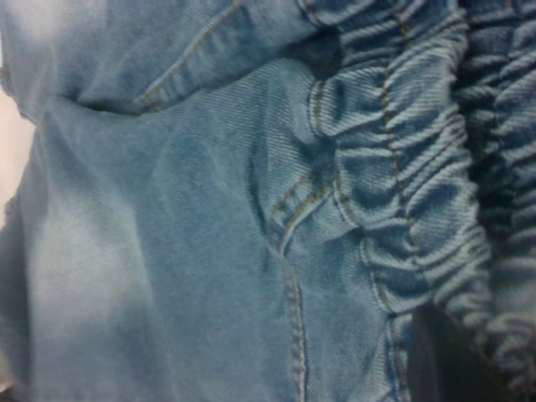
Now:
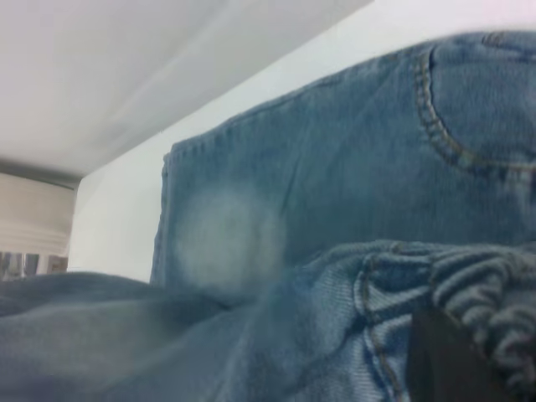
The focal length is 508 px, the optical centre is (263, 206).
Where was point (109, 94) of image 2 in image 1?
out of view
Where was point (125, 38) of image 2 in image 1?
out of view
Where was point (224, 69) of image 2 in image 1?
out of view
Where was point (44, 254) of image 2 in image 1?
out of view
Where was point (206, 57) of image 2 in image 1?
out of view
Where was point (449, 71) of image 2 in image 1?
out of view
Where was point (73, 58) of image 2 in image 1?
out of view
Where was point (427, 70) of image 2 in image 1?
out of view
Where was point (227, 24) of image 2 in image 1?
out of view
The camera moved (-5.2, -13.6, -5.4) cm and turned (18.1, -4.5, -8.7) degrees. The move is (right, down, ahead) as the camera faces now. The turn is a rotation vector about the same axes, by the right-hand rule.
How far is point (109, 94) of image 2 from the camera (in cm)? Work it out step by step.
Same point in image 1: out of view, so can't triangulate
Depth by eye ≈ 66.9 cm
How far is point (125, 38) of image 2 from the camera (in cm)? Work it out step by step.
Same point in image 1: out of view, so can't triangulate
Depth by eye ≈ 53.8 cm
